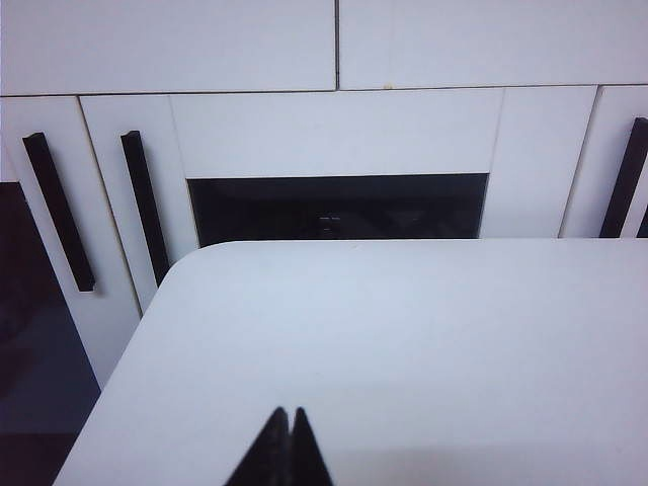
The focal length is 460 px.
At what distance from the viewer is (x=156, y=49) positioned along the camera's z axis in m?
0.334

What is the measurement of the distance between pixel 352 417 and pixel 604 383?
0.133m

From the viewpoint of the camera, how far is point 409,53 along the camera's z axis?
34.3cm

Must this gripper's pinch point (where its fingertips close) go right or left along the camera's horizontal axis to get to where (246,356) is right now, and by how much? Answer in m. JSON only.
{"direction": "left", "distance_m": 0.038}

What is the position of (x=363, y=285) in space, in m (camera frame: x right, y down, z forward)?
(0.024, 0.030, 0.319)

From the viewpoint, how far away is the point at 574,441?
0.211 m

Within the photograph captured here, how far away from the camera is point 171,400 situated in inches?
9.30

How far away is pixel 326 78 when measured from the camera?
0.350 m

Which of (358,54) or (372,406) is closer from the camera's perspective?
(372,406)

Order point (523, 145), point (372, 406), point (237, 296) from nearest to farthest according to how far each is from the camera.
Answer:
point (372, 406) < point (237, 296) < point (523, 145)

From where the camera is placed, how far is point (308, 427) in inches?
3.44

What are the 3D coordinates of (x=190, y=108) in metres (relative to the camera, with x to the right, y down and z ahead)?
(-0.108, -0.103, 0.358)

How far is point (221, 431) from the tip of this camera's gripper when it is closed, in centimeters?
14.1

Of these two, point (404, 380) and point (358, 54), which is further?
point (358, 54)

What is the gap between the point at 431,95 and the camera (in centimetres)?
36.1

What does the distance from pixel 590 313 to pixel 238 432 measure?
0.733ft

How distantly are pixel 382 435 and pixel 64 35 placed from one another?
0.337 m

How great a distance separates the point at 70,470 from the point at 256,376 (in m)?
0.092

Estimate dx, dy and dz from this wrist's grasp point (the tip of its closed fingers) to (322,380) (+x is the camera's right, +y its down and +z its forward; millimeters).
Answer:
(5, 37, 149)

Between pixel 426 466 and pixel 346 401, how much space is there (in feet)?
0.160

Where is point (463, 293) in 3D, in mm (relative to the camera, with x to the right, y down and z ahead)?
(90, 35, 310)

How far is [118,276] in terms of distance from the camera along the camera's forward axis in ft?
1.443

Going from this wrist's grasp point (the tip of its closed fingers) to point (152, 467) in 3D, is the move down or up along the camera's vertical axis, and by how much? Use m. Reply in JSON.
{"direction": "down", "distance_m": 0.062}

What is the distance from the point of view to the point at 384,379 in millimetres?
245

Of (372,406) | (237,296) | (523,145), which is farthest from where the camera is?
(523,145)

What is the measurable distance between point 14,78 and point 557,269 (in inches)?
16.54
